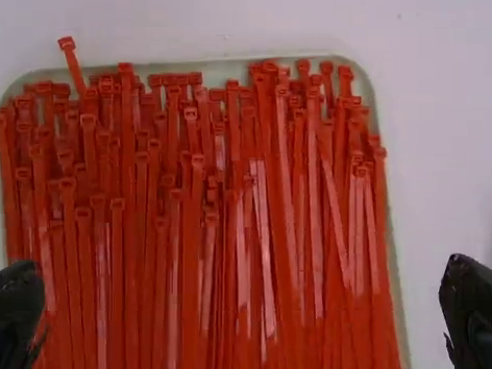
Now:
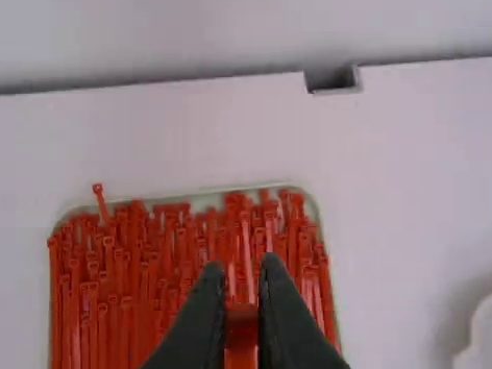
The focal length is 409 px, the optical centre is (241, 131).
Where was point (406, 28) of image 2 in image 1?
out of view
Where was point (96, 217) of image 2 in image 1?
[66, 88]
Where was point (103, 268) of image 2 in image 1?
[80, 159]
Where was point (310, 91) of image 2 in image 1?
out of view
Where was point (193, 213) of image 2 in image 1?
[207, 87]
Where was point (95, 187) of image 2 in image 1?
[62, 42]
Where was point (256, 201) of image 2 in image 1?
[293, 76]
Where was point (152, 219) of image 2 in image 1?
[148, 94]
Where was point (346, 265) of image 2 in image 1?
[400, 161]
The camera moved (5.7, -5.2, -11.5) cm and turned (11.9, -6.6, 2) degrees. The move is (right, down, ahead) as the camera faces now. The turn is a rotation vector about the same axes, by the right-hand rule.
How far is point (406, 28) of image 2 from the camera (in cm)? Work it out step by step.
Same point in image 1: out of view, so can't triangulate
Estimated depth ≈ 44.5 cm
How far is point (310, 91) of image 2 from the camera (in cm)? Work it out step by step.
Same point in image 1: out of view, so can't triangulate
Estimated depth ≈ 47.5 cm
